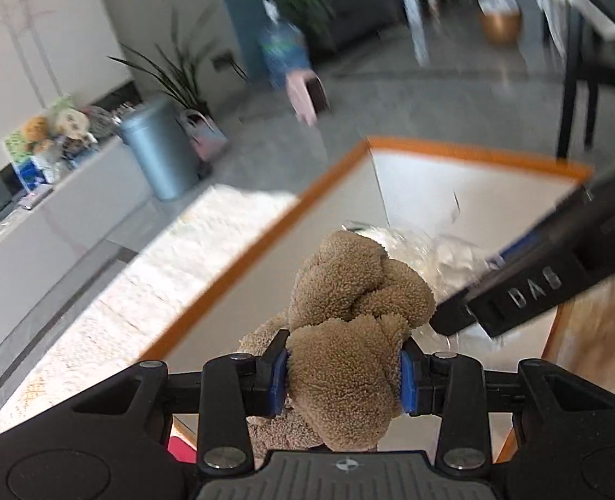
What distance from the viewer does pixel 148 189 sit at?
5.728 ft

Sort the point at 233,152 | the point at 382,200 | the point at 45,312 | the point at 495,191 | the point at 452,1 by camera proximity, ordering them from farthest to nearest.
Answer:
the point at 452,1 > the point at 233,152 > the point at 45,312 > the point at 382,200 > the point at 495,191

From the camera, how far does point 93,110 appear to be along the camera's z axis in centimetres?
164.9

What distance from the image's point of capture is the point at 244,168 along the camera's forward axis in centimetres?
166.8

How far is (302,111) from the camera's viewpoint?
1866mm

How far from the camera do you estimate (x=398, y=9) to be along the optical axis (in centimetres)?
297.8

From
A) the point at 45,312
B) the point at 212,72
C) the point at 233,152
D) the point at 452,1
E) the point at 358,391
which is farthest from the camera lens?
the point at 452,1

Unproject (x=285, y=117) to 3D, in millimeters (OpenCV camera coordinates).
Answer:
(-117, -660, 1978)

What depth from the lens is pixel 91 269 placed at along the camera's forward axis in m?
1.457

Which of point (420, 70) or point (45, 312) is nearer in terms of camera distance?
point (45, 312)

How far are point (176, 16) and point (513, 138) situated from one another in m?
1.799

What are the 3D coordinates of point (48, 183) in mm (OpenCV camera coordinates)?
(-1133, -278, 1498)

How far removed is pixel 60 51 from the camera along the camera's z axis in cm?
146.0

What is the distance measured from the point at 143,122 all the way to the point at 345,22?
67.48 inches

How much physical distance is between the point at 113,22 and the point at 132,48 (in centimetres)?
18.0

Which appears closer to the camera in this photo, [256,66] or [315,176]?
[315,176]

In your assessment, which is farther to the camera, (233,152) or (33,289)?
(233,152)

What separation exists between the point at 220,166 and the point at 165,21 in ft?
3.049

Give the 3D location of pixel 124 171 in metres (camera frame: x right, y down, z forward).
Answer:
(-0.801, -0.335, 1.633)

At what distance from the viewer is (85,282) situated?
1409 mm

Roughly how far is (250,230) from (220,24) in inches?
82.87

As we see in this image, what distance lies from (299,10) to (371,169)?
242.8cm

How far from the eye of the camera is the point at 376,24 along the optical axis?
2.790m
